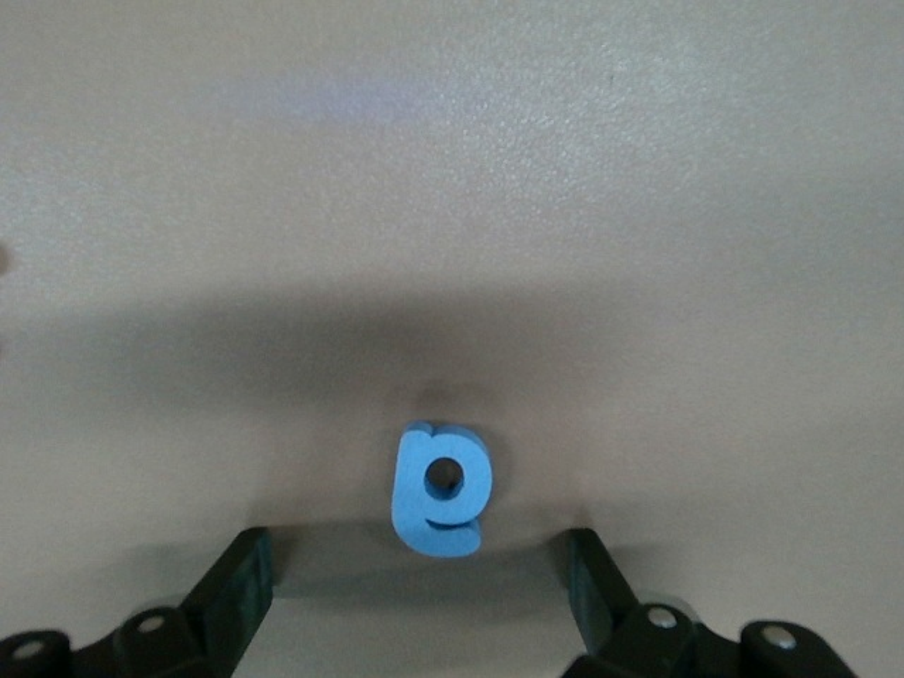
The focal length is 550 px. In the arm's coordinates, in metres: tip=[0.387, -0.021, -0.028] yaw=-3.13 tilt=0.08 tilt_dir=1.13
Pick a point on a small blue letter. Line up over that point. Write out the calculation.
Small blue letter: pixel (434, 519)
Going straight down, the gripper lands at: (419, 540)
Offset right in the image ≈ 0.006 m
Offset up in the image ≈ 0.021 m
Image right, in the arm's axes = (cos(yaw), sin(yaw)) = (cos(-3.13), sin(-3.13)) = (-1.000, -0.012)
Image up, in the arm's axes = (-sin(yaw), cos(yaw)) = (0.012, -1.000)
Move = offset right * image right + offset up * image up = 0.006 * (-1.000, -0.012) + 0.021 * (0.012, -1.000) = (-0.006, -0.021) m
Target = tip + move = (0.387, -0.021) + (-0.006, -0.021) = (0.381, -0.042) m
Length of the move = sqrt((-0.006)^2 + (-0.021)^2) = 0.022 m
Lined up before the move (within 0.02 m)? 0.022 >= 0.02, so no
